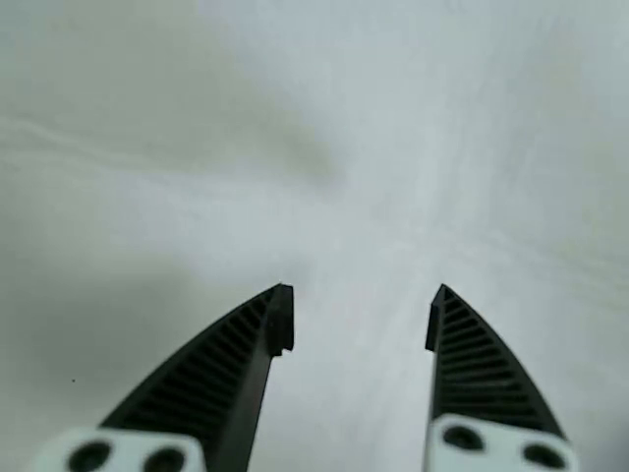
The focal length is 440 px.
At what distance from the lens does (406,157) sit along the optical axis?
15.9 centimetres

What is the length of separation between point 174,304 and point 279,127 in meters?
0.083

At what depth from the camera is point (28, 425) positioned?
0.668 feet

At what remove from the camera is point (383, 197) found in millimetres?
163

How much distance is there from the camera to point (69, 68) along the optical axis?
0.509 feet

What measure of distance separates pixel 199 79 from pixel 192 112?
12 millimetres

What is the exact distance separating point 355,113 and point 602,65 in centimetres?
8.3

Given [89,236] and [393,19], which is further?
[89,236]

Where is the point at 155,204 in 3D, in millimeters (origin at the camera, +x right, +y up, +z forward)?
(-60, 12, 169)

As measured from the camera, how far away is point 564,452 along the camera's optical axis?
0.239 feet

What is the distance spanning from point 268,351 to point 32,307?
125mm

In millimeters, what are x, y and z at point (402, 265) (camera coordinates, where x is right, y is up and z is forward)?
(34, -11, 171)

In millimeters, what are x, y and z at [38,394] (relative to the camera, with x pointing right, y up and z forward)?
(-123, -71, 198)

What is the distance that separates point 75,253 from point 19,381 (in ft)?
0.231

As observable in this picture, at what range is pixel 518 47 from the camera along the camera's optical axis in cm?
14.6

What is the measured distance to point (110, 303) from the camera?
182mm

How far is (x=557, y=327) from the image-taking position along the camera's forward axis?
176 millimetres

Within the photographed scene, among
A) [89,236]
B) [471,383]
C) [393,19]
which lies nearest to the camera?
[471,383]

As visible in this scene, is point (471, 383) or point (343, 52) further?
point (343, 52)

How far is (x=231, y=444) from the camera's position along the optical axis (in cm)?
8.5

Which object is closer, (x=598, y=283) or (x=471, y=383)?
(x=471, y=383)

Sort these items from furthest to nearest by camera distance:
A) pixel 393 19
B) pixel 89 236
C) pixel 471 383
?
1. pixel 89 236
2. pixel 393 19
3. pixel 471 383

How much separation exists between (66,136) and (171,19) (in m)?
0.057
